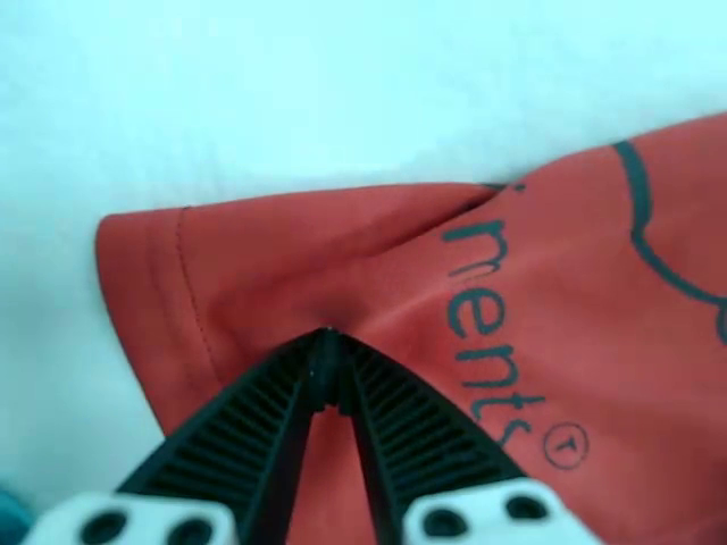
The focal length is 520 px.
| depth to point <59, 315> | 12.0 cm |
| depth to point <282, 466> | 9.5 cm |
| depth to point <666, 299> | 12.8 cm |
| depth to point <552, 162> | 11.7 cm |
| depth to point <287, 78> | 10.3 cm |
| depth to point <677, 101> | 10.9 cm |
